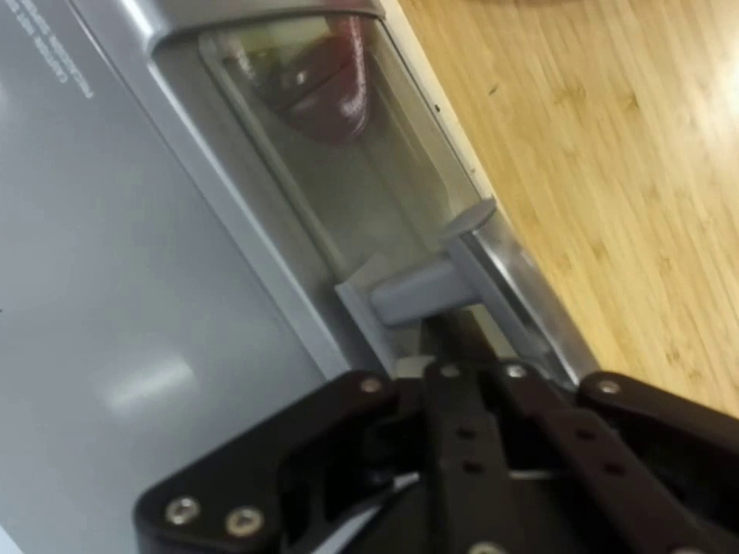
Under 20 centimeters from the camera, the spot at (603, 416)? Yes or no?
Yes.
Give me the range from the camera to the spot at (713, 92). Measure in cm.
34.0 centimeters.
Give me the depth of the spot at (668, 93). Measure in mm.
345 millimeters.
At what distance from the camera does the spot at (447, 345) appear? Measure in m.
0.148 meters.
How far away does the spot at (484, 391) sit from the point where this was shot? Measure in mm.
124 millimeters.
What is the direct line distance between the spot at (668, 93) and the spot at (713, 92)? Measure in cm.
2.4 centimeters.
